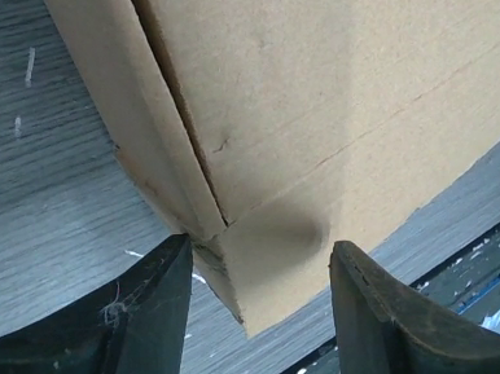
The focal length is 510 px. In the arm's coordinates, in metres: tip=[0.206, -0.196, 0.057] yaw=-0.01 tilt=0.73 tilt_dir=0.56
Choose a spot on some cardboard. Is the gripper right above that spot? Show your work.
Cardboard: pixel (305, 45)
Spot straight below the gripper: (255, 241)
Gap right in the picture ≈ -0.002 m
Gap up in the picture ≈ 0.062 m
Picture right, in the arm's axes = (cos(yaw), sin(yaw)) = (cos(-0.01), sin(-0.01)) = (1.000, -0.010)
Picture up, in the arm's axes = (-sin(yaw), cos(yaw)) = (0.010, 1.000)
Move = gap right × picture right + gap up × picture up = -0.002 × (1.000, -0.010) + 0.062 × (0.010, 1.000) = (-0.001, 0.062) m
Target = tip + move = (0.206, -0.196) + (-0.001, 0.062) = (0.205, -0.134) m
Distance to move = √((-0.001)² + 0.062²) = 0.062 m
Lined up (within 0.02 m)? 0.062 ≥ 0.02, so no
